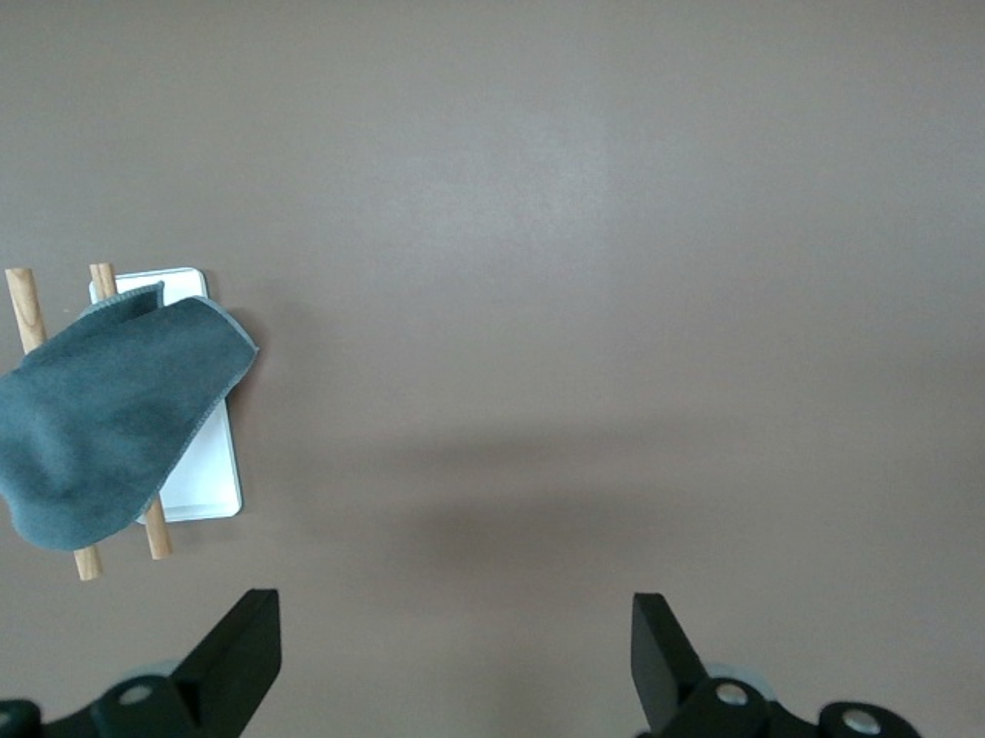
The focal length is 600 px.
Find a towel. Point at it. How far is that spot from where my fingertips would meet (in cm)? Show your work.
Where the fingertips would meet: at (459, 600), depth ~ 16.4 cm
Towel: at (103, 406), depth ~ 44.7 cm
Forward = object depth - fingertip depth = 44.7 - 16.4 = 28.3 cm
Right of the fingertips ~ -28.7 cm
Down from the fingertips ~ -3.9 cm
Straight-line distance = sqrt(forward**2 + right**2 + down**2) = sqrt(28.3**2 + (-28.7)**2 + (-3.9)**2) = 40.5 cm
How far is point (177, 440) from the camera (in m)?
0.50
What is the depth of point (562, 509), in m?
0.57
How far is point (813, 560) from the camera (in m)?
0.57
